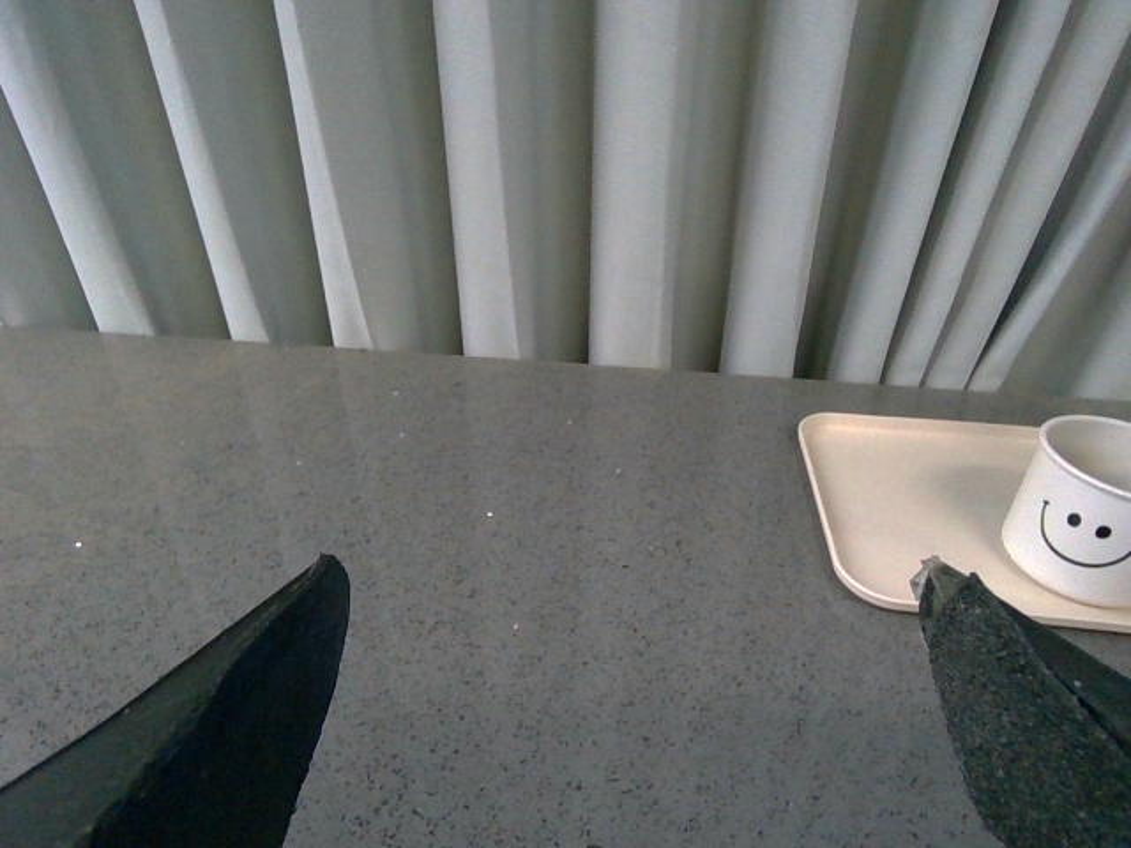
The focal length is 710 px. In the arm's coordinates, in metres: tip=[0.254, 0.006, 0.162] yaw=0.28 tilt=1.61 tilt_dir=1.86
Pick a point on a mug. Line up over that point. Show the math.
Mug: pixel (1066, 530)
Spot straight below the gripper: below the image
Error right in the image ≈ 0.293 m
Error up in the image ≈ 0.261 m
Image right, in the arm's axes = (cos(yaw), sin(yaw)) = (cos(0.28), sin(0.28)) = (0.961, 0.276)
Image up, in the arm's axes = (-sin(yaw), cos(yaw)) = (-0.276, 0.961)
Move = error right × image right + error up × image up = 0.293 × (0.961, 0.276) + 0.261 × (-0.276, 0.961) = (0.210, 0.332) m
Goal = tip + move = (0.254, 0.006) + (0.210, 0.332) = (0.464, 0.338) m
Distance to move = √(0.210² + 0.332²) = 0.393 m
Lined up before moving (within 0.02 m)? 0.393 ≥ 0.02, so no
